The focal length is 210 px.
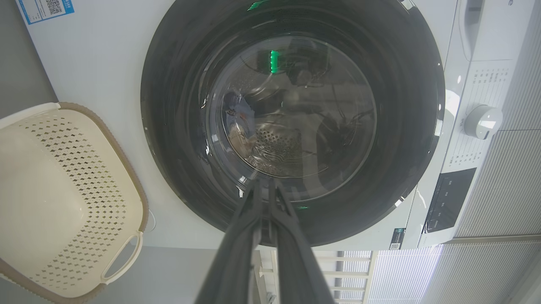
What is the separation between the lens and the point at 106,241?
0.392m

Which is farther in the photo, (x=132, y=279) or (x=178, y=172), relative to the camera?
(x=132, y=279)

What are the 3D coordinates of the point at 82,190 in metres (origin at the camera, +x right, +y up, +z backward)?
(-0.386, -0.090, -0.413)

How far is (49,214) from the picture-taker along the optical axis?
14.43 inches

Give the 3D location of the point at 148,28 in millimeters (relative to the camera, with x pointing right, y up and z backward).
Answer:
(-183, 180, -305)

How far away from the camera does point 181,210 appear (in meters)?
0.448

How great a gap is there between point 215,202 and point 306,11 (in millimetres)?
342

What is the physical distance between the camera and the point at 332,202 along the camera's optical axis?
1.254ft

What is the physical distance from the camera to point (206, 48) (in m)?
0.296

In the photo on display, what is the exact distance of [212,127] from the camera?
37.3 centimetres

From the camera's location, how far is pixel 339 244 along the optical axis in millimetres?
441

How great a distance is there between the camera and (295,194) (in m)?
0.404

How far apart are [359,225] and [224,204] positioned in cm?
25.2

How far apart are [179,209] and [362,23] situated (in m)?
0.473

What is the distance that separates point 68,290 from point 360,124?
21.03 inches

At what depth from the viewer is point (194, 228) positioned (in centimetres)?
46.7

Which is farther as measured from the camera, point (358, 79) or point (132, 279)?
point (132, 279)

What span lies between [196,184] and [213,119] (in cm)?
12.0

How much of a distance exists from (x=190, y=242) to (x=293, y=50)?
0.476 meters

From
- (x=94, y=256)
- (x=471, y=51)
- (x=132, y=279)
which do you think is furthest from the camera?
(x=132, y=279)

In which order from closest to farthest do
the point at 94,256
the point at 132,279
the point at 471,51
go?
the point at 471,51 → the point at 94,256 → the point at 132,279

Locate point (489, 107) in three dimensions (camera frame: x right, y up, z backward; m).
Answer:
(0.340, 0.061, -0.301)
